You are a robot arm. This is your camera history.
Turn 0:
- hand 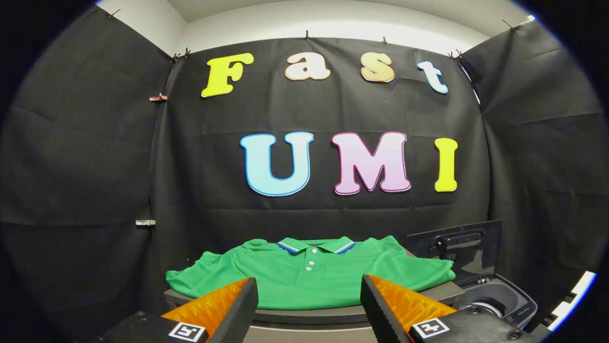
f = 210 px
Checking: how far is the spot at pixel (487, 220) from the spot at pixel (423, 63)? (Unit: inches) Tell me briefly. 44.4 inches
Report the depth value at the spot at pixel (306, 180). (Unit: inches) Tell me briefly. Its depth is about 36.2 inches.
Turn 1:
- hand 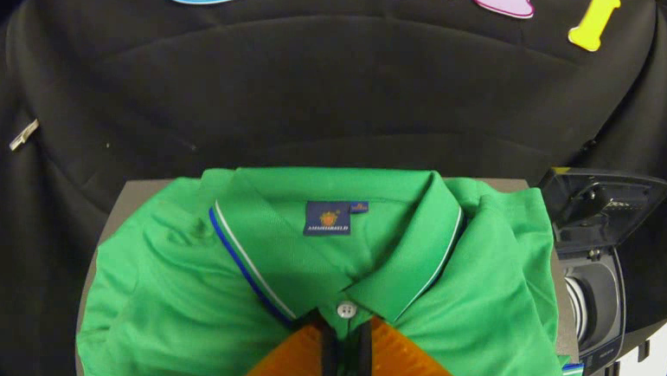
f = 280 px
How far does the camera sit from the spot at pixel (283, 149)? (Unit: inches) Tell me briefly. 27.9 inches from the camera.
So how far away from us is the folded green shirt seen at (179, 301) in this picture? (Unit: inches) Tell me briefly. I'd say 5.7 inches.
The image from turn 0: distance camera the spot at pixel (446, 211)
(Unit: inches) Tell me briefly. The depth is 34.6 inches.
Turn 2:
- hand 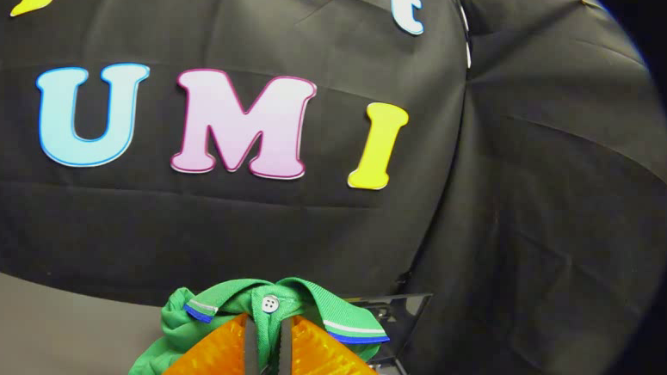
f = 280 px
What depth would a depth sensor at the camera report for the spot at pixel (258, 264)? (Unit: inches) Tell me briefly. The camera is 30.7 inches from the spot at pixel (258, 264).
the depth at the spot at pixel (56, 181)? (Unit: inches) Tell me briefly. About 18.8 inches from the camera.
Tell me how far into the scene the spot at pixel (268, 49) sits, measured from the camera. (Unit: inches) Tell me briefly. It's about 25.5 inches away.
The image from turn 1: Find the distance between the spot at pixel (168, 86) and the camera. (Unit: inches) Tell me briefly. Maybe 20.4 inches.
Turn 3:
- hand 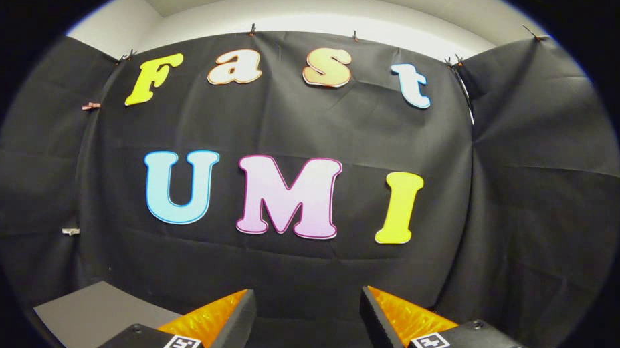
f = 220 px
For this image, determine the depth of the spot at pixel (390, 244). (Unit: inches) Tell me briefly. 28.7 inches, roughly.
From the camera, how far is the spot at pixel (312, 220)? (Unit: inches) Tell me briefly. 28.6 inches or so.
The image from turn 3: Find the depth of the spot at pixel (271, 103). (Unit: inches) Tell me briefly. About 30.3 inches from the camera.
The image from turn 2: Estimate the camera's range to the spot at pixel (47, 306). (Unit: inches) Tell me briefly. About 12.3 inches.
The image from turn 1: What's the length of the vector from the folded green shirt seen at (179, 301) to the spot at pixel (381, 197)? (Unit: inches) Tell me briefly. My estimate is 6.2 inches.
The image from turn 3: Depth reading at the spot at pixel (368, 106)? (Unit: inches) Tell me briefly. The camera is 31.5 inches from the spot at pixel (368, 106).
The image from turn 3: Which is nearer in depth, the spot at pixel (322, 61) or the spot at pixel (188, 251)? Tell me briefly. The closer one is the spot at pixel (188, 251).
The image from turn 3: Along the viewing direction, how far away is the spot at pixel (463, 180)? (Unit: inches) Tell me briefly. Roughly 30.6 inches.
